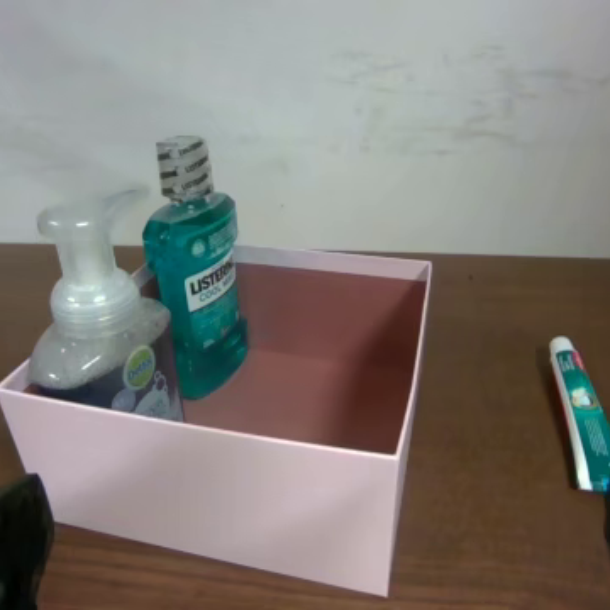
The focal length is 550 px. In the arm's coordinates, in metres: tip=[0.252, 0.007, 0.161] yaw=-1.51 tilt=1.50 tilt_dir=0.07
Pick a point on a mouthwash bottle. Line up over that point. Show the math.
Mouthwash bottle: at (194, 290)
Going straight down, the gripper lands: below the image
Error right in the image: about -0.080 m
Error up in the image: about 0.247 m
Image right, in the arm's axes = (cos(yaw), sin(yaw)) = (cos(-1.51), sin(-1.51)) = (0.061, -0.998)
Image up, in the arm's axes = (-sin(yaw), cos(yaw)) = (0.998, 0.061)
Move = error right * image right + error up * image up = -0.080 * (0.061, -0.998) + 0.247 * (0.998, 0.061) = (0.242, 0.095) m
Goal = tip + move = (0.252, 0.007) + (0.242, 0.095) = (0.494, 0.102) m
Distance to move = sqrt(0.242^2 + 0.095^2) = 0.260 m
Already lined up (within 0.02 m)? 0.260 >= 0.02, so no
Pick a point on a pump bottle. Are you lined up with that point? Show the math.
Pump bottle: at (99, 346)
Going straight down, the gripper lands: below the image
Error right in the image: about -0.105 m
Error up in the image: about 0.155 m
Image right, in the arm's axes = (cos(yaw), sin(yaw)) = (cos(-1.51), sin(-1.51)) = (0.061, -0.998)
Image up, in the arm's axes = (-sin(yaw), cos(yaw)) = (0.998, 0.061)
Move = error right * image right + error up * image up = -0.105 * (0.061, -0.998) + 0.155 * (0.998, 0.061) = (0.148, 0.114) m
Goal = tip + move = (0.252, 0.007) + (0.148, 0.114) = (0.400, 0.121) m
Distance to move = sqrt(0.148^2 + 0.114^2) = 0.187 m
Lined up (within 0.02 m)? 0.187 >= 0.02, so no
